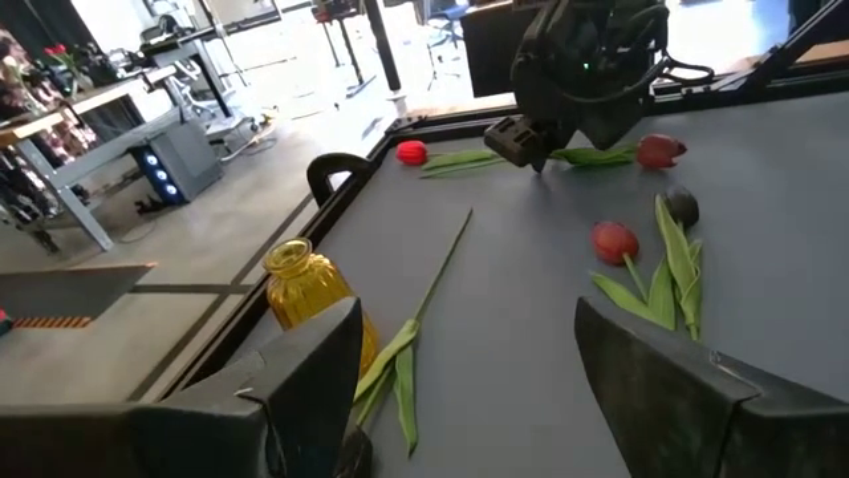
Which direction, left or right, do you sweep the broad green leaf located at column 612, row 287 to get it closer to the gripper, as the camera sees it?
left
Does a band rising from the image's bottom edge touch the long leaf located at column 405, row 367 before it touches the broad green leaf located at column 612, row 287?
yes
Which side edge of the image does the long leaf located at column 405, row 367 fail to be nearer to than the green stem located at column 629, row 263, right or left?
right
If this picture were rotated 90 degrees clockwise, which of the long leaf located at column 405, row 367 or the green stem located at column 629, row 263 would be further left?
the long leaf
If a zoomed-in crop is centered on the yellow vase located at column 308, row 286 and I want it on the green stem located at column 629, row 263 instead, which way do I slide the crop, left or right?
right
